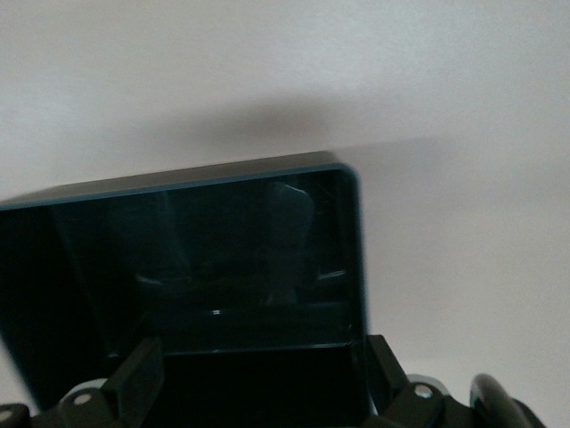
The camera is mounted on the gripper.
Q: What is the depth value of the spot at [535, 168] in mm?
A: 307 millimeters, roughly.
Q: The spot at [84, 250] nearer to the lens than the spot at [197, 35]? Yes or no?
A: No.
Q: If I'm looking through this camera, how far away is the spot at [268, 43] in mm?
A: It's about 291 millimeters away.
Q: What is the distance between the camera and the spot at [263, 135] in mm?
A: The camera is 318 millimeters from the spot at [263, 135].
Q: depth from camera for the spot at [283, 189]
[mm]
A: Roughly 327 millimeters.
